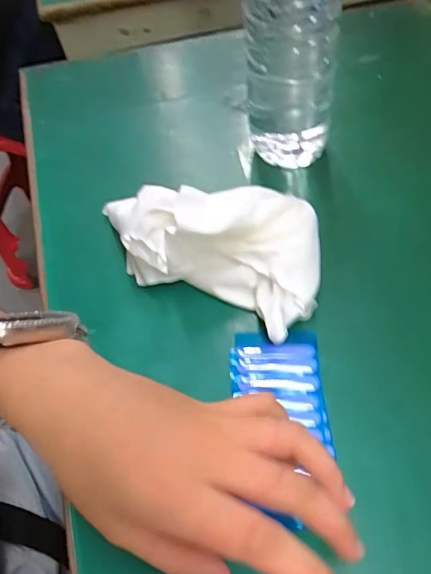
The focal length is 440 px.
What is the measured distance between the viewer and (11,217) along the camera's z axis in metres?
1.572

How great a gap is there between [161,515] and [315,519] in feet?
0.216

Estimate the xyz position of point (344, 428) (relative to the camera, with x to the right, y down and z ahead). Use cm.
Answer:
(8.3, 9.5, 25.8)

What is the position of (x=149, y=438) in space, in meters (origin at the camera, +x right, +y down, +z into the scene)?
(-0.027, 0.067, 0.178)

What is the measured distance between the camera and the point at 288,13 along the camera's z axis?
320 mm

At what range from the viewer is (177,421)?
0.185 meters

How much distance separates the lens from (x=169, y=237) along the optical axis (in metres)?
0.313

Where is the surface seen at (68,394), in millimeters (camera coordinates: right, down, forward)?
(-66, 55, 203)

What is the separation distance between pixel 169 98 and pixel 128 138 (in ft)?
0.183

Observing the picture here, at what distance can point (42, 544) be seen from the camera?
0.351 m

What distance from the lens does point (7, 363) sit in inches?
8.46

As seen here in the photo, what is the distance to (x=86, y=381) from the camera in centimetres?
20.9

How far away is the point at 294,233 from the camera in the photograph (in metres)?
0.304

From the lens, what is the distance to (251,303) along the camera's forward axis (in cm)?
30.9

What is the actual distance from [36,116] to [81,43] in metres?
0.181

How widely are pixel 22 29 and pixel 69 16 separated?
259 millimetres

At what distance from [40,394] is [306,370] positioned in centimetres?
15.3
